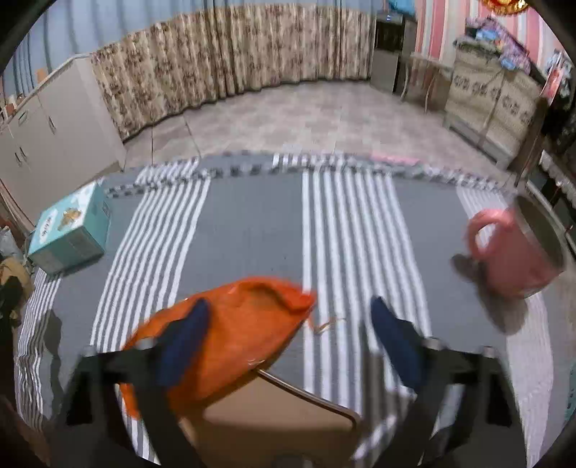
Based on this photo, what's the distance between the orange wrapper at <238, 324> and point <189, 113>? -> I get 209.9 cm.
The orange wrapper at <238, 324> or point <319, 229>: which one is nearer the camera? -> The orange wrapper at <238, 324>, it seems.
camera to point <100, 242> distance pls -> 16.8 cm.
Point <199, 285> is less than 30 cm from camera, true? -> yes
I'd like the distance from the camera to point <360, 374>. -> The depth is 10.8 cm.
From where this photo was taken, how far away is point <189, 113>? -> Approximately 163.6 cm.
What's the spatial distance between point <100, 242> and point <360, 374>? -> Approximately 25.6 cm.
Estimate depth: point <313, 74>. -> Somewhere near 194.4 cm.
